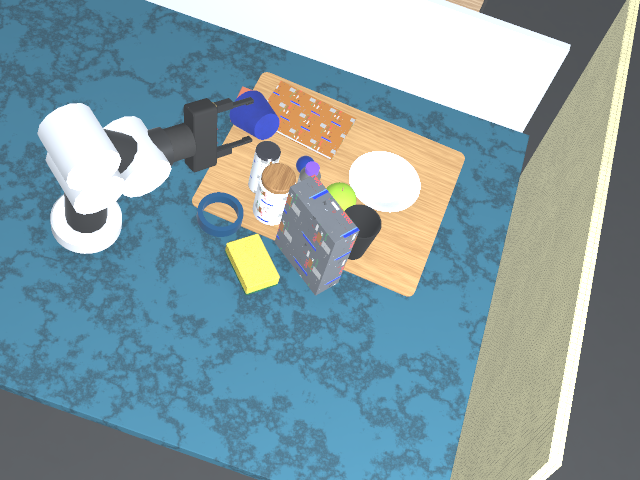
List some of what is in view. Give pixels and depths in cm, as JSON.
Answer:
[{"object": "jar", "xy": [273, 193], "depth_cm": 213.0}, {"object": "book", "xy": [309, 120], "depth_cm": 238.7}]

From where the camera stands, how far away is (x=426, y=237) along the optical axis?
2.290m

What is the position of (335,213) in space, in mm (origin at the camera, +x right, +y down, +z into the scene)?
(30, -51, 2019)

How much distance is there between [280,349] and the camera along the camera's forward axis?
208.9 cm

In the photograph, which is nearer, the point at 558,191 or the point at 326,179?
the point at 558,191

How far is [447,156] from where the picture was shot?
2.418 meters

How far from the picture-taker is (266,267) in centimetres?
214.1

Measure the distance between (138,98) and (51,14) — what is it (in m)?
0.309

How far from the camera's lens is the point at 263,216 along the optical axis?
2.204 m

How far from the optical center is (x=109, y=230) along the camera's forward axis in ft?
6.948

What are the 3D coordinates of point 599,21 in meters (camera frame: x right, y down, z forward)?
(1.102, -0.862, 4.117)

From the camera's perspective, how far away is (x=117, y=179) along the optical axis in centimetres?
196.3

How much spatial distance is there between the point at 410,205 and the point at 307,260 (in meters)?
0.312

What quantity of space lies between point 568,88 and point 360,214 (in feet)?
6.466

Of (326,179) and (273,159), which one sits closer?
(273,159)

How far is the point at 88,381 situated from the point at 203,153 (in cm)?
51.2

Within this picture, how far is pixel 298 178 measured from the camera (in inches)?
88.84

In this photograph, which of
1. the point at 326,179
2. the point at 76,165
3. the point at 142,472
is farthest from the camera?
the point at 142,472
